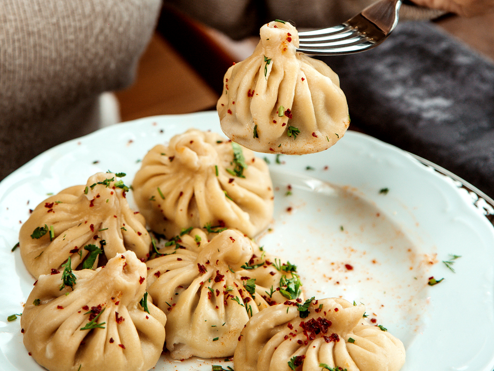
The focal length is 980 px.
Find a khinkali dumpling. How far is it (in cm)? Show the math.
Location: (314, 355)
Endpoints: (233, 360), (403, 348)
Size in the image = sqrt((403 - 233)^2 + (360 - 348)^2) = 170 px
Physical size ≈ 8.4 cm
Distance from the camera = focal length * physical size / size in the image = 980 * 8.4 / 170 = 48.4 cm
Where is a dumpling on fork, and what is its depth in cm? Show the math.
Location: (282, 97)
Endpoints: (239, 61), (334, 143)
Size in the image = sqrt((334 - 239)^2 + (143 - 61)^2) = 125 px
Physical size ≈ 6.6 cm
Distance from the camera = focal length * physical size / size in the image = 980 * 6.6 / 125 = 51.7 cm
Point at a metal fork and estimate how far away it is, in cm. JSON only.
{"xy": [385, 8], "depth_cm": 56.0}
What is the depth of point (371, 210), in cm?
59.4
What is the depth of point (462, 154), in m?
0.66
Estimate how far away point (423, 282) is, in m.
0.54
